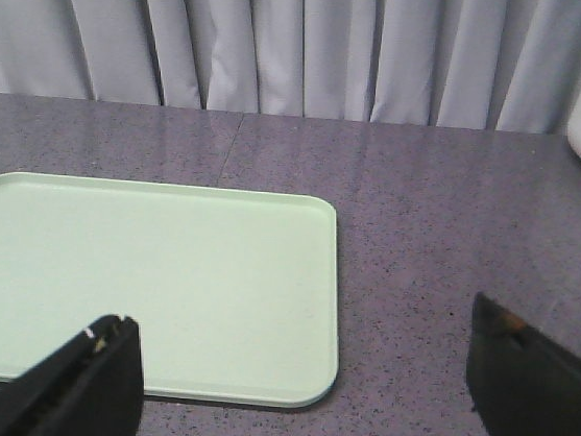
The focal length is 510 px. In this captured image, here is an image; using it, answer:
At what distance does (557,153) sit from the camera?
0.708m

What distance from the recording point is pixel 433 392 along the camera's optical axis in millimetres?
367

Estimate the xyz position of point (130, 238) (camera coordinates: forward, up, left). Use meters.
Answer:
(0.492, -0.019, 0.152)

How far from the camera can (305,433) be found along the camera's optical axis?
335 millimetres

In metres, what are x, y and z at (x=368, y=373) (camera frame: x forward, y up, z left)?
(0.377, -0.113, -0.057)

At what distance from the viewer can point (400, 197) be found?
0.589 m

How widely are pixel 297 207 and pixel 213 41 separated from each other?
0.335m

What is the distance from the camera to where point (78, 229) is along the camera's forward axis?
50.1 centimetres

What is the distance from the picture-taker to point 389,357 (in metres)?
0.391

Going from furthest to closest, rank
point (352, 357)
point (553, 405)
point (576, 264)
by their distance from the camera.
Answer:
point (576, 264), point (352, 357), point (553, 405)

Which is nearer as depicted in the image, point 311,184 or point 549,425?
point 549,425

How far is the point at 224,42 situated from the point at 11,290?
1.509ft

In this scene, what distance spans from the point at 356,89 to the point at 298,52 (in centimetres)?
9.8

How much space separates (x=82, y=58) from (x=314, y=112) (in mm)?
357

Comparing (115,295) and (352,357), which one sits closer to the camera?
(352,357)

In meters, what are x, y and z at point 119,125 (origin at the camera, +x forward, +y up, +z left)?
(0.717, 0.129, 0.239)

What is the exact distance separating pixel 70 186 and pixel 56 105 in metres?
0.260

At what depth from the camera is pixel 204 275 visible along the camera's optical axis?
45.3 centimetres

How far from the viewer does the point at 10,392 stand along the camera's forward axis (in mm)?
82

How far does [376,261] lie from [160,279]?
199mm

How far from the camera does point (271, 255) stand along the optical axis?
1.588ft

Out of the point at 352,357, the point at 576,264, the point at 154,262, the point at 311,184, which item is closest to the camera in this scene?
the point at 352,357

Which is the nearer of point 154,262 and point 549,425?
point 549,425
